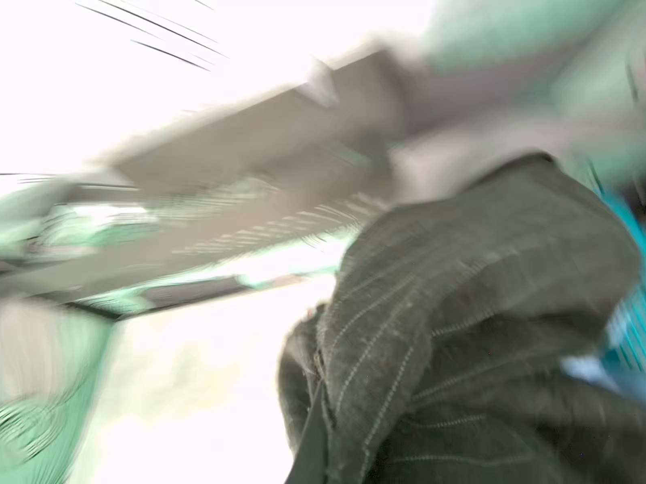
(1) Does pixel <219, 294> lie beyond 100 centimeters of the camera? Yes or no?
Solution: no
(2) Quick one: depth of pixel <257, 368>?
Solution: approximately 0.567 meters
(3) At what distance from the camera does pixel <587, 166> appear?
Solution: approximately 0.351 meters
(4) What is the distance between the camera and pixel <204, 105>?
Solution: approximately 0.302 meters
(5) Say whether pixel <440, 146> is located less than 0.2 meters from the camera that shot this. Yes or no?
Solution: no
